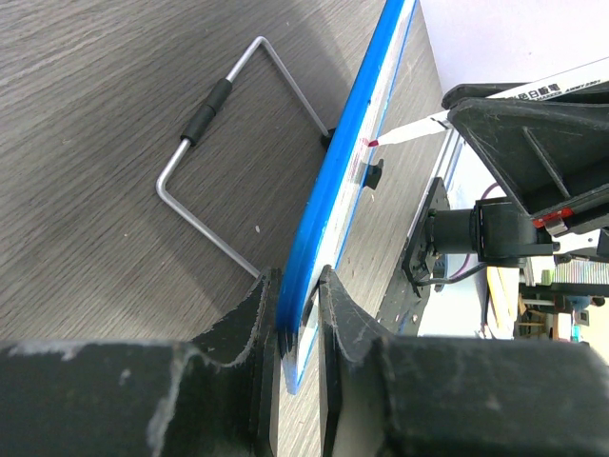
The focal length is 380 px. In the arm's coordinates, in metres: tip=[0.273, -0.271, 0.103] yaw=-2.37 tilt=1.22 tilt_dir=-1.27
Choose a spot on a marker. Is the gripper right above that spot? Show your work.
Marker: at (588, 75)
Going straight down, the gripper lands at: (168, 275)
Offset right in the picture ≈ 0.099 m
Offset up in the picture ≈ 0.095 m
Picture right, in the arm's axes = (cos(yaw), sin(yaw)) = (cos(-2.37), sin(-2.37)) = (-0.717, -0.697)
Picture up, in the arm's axes = (-sin(yaw), cos(yaw)) = (0.697, -0.717)
Move = offset right × picture right + offset up × picture up = 0.099 × (-0.717, -0.697) + 0.095 × (0.697, -0.717) = (-0.005, -0.137) m
Goal = tip + move = (0.273, -0.271) + (-0.005, -0.137) = (0.268, -0.408) m
Length of the move = √((-0.005)² + (-0.137)²) = 0.137 m
Lined up (within 0.02 m)? 0.137 ≥ 0.02, so no
